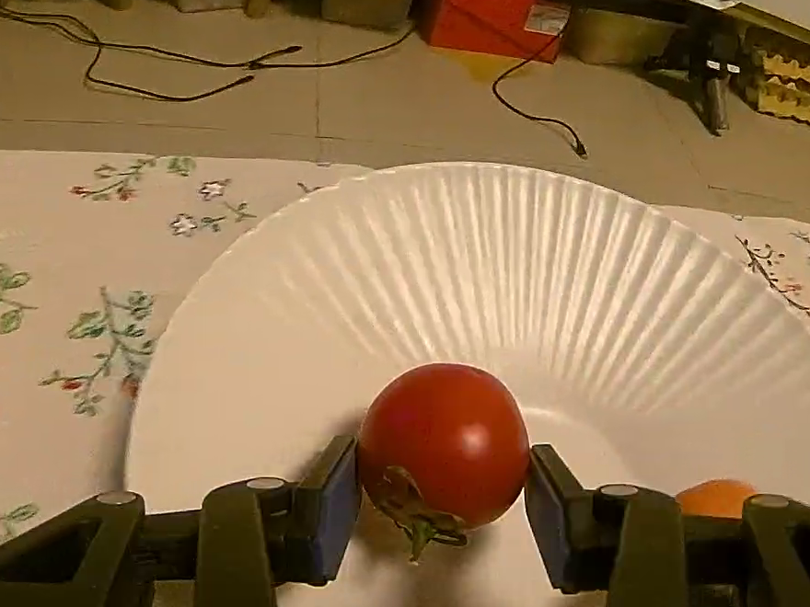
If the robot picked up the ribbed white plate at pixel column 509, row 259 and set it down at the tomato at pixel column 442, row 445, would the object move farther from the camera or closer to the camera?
Closer.
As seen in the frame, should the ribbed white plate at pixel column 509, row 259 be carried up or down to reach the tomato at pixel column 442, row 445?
Down.
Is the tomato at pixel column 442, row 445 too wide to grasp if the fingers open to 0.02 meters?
Yes.
